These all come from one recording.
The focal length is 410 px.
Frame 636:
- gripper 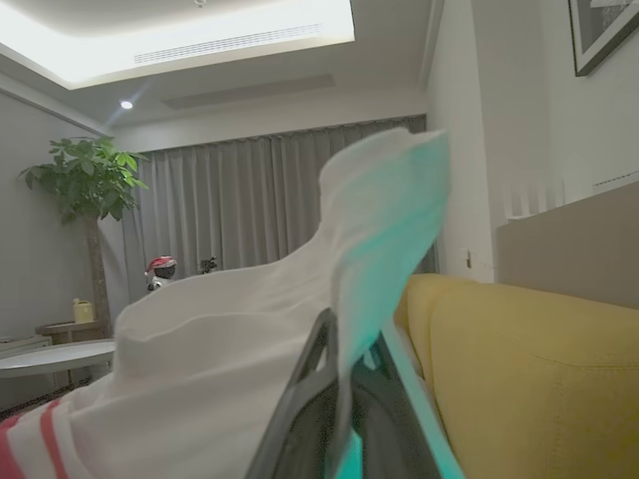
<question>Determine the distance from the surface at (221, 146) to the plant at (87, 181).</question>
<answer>1.26m</answer>
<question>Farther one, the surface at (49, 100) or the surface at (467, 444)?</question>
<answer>The surface at (49, 100)</answer>
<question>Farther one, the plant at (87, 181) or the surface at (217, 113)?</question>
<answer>The surface at (217, 113)</answer>
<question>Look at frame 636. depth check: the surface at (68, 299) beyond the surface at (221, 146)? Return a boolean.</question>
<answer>False</answer>
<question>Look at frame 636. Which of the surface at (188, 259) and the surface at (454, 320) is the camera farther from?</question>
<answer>The surface at (188, 259)</answer>
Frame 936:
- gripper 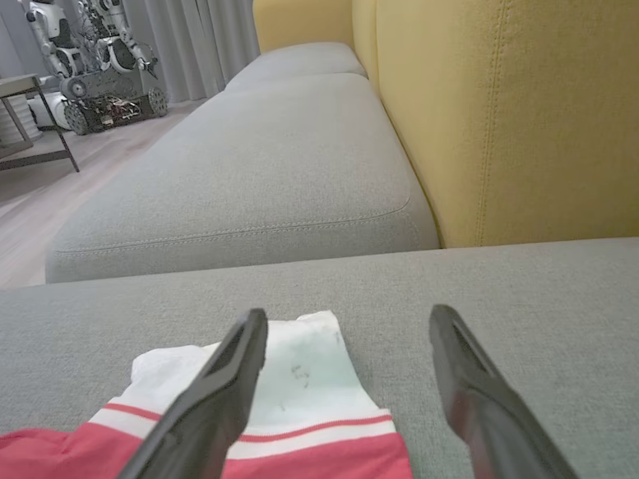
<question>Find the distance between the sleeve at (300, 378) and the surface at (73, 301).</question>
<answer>0.26m</answer>
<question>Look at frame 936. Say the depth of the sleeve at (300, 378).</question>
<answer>0.22m</answer>
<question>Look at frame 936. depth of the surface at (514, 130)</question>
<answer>0.42m</answer>
